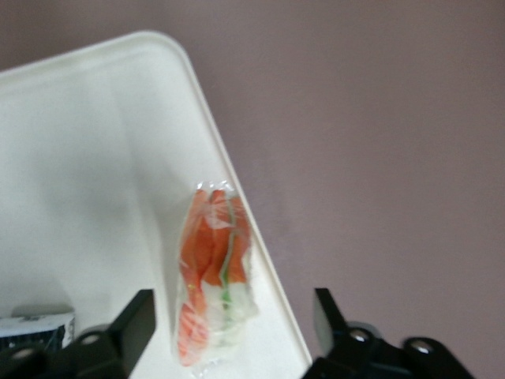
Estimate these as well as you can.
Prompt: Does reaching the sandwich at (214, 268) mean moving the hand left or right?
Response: Left.

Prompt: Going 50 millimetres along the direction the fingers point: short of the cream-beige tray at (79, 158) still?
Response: yes

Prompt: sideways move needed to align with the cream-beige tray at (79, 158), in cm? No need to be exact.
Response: Maybe 14 centimetres to the left.

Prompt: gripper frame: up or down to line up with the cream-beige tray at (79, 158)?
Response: It's up in the gripper's frame.

